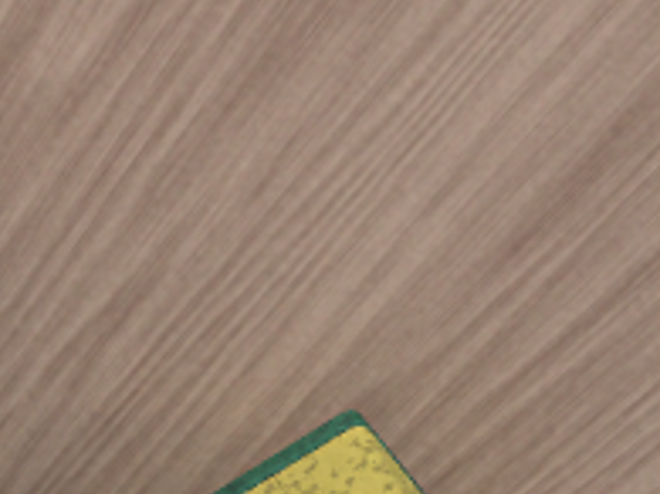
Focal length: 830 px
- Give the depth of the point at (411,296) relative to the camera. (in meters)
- 0.189 meters.
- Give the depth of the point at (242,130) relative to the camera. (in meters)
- 0.168 meters.
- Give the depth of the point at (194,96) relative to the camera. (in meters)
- 0.164 meters.
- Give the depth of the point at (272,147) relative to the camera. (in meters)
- 0.171 meters.
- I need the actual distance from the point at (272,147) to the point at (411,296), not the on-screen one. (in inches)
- 1.7 inches.
